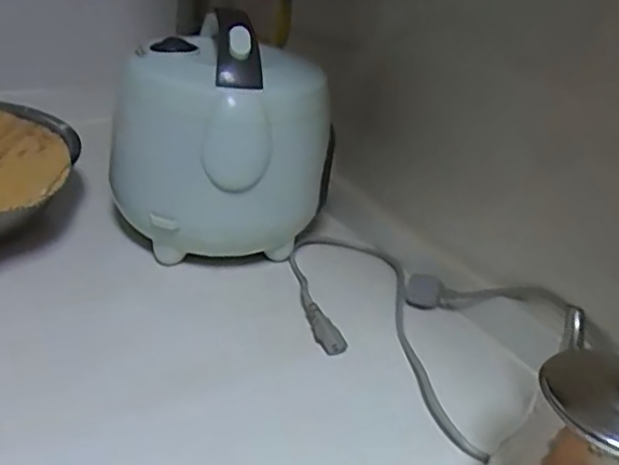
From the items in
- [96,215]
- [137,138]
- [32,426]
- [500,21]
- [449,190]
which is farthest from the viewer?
[449,190]

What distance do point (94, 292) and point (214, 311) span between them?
129 mm

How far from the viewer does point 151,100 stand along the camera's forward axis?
0.668 metres

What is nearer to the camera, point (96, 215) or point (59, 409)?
point (59, 409)

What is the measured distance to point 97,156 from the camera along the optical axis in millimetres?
1207

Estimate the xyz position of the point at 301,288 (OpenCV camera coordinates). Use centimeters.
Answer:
(-1.0, 6.3, 74.6)

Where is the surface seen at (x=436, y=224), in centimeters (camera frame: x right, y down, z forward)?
(21.3, -1.3, 113.1)

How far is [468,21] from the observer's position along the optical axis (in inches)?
38.45

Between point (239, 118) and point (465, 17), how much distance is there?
1.561 feet

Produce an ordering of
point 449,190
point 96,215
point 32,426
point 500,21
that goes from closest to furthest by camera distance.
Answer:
point 32,426 < point 96,215 < point 500,21 < point 449,190

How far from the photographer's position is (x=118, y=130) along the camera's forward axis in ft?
2.439

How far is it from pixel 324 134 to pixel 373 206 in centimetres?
38.2

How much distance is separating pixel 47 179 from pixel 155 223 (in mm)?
122

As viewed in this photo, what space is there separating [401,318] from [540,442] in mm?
253

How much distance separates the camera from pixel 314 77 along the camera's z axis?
0.730 meters

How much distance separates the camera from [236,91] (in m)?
0.660

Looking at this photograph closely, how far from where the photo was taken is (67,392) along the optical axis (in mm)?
560

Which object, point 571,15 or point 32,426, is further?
point 571,15

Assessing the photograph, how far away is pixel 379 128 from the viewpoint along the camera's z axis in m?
1.016

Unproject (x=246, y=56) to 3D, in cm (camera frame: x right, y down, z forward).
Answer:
(-6.4, -17.7, 65.8)

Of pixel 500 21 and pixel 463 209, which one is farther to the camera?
pixel 463 209

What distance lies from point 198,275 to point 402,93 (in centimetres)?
44.6

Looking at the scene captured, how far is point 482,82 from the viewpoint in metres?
1.048
